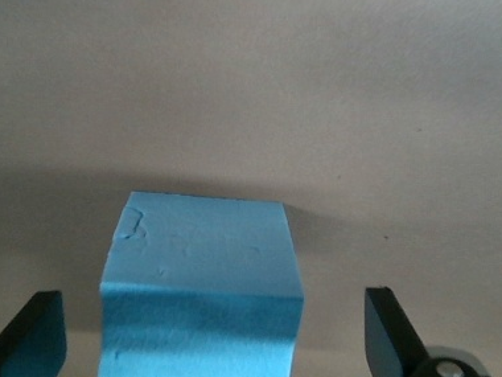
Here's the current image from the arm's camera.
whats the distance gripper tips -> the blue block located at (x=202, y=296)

Approximately 1.1in.

